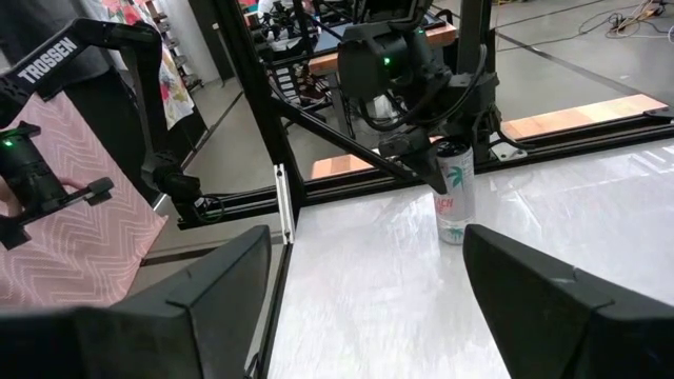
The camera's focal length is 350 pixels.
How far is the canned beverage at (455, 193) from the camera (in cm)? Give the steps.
Physical size ≈ 5.4 cm
Edges: (434, 193), (473, 193)
Size in pixels = 473 - 434 = 39 px
Distance = focal length * physical size / size in pixels = 350 * 5.4 / 39 = 48.5 cm
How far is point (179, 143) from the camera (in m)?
3.434
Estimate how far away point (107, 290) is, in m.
1.894
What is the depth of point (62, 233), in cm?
174.7
